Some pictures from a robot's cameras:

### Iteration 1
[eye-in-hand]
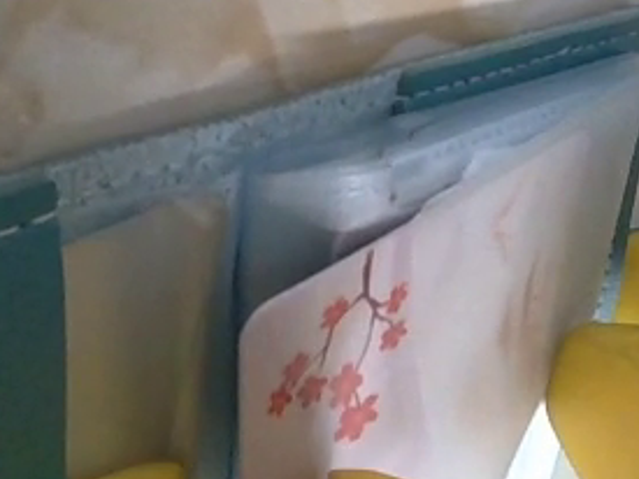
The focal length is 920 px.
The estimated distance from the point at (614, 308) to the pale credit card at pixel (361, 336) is 7.5 cm.
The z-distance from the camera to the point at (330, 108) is 9.1 cm.
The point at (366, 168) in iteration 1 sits 8.6 cm from the camera.
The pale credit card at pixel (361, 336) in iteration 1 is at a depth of 9.3 cm.

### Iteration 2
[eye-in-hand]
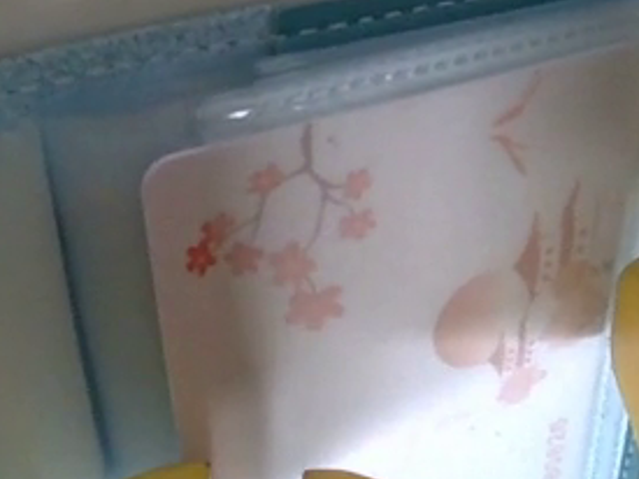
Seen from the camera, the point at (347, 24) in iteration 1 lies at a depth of 9.0 cm.
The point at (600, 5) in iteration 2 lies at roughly 9.9 cm from the camera.
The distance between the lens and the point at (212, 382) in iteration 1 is 9.1 cm.
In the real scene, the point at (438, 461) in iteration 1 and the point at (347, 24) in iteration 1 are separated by 5.8 cm, point to point.
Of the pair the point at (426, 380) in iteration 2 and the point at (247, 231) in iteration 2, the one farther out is the point at (426, 380) in iteration 2.
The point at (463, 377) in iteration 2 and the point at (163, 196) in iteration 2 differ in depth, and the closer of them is the point at (163, 196) in iteration 2.
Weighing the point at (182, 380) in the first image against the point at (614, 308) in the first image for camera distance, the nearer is the point at (182, 380) in the first image.
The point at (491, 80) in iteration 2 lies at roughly 9.4 cm from the camera.
